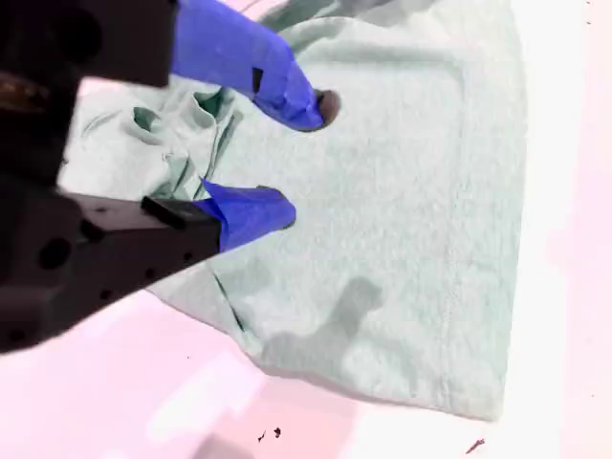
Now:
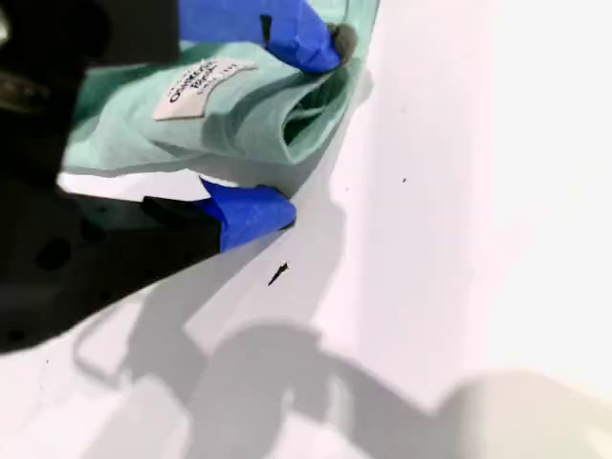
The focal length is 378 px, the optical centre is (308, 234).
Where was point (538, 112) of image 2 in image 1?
out of view
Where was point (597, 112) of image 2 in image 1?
out of view
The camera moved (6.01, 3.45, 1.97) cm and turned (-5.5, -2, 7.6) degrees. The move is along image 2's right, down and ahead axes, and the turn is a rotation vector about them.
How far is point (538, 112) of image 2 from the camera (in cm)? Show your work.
Same point in image 1: out of view, so can't triangulate
Estimated depth ≈ 6.5 cm
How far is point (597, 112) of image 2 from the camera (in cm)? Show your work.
Same point in image 1: out of view, so can't triangulate
Estimated depth ≈ 6.1 cm
